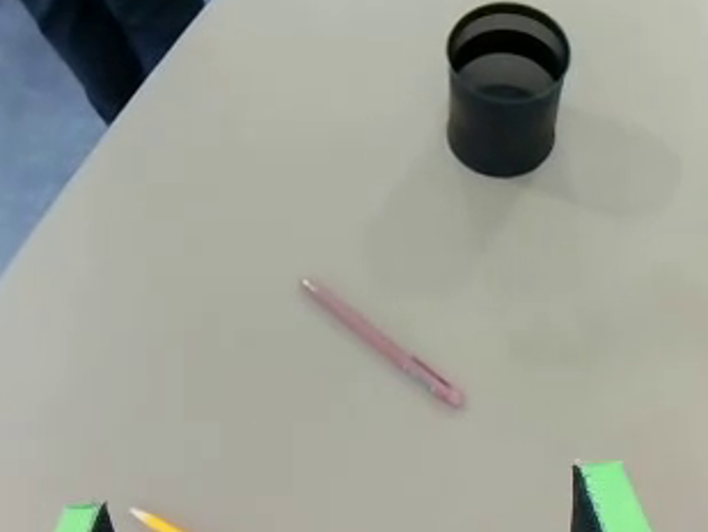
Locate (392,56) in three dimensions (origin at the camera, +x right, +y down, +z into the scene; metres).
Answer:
(0.032, -0.170, 0.660)

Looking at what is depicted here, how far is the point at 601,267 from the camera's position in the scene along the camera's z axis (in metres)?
0.570

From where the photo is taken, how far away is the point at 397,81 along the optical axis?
64.9 centimetres

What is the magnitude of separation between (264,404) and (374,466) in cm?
8.6

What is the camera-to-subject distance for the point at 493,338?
559 mm

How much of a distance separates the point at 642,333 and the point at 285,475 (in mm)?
260

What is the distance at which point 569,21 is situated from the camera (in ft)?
2.150

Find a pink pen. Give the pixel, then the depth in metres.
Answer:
[386, 345], 0.561 metres

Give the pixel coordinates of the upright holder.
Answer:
[509,90]

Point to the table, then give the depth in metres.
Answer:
(699, 278), 0.559 metres

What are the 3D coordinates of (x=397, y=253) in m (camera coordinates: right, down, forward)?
(0.031, -0.009, 0.591)

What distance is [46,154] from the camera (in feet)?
5.976

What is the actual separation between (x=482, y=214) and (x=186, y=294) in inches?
8.73

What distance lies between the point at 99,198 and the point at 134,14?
735 millimetres

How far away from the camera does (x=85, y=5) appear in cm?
135.1

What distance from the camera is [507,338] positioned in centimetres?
55.8

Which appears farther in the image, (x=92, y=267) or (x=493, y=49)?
(x=92, y=267)

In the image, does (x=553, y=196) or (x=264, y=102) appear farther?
(x=264, y=102)

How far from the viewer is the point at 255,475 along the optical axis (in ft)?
1.767

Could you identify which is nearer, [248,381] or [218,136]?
[248,381]
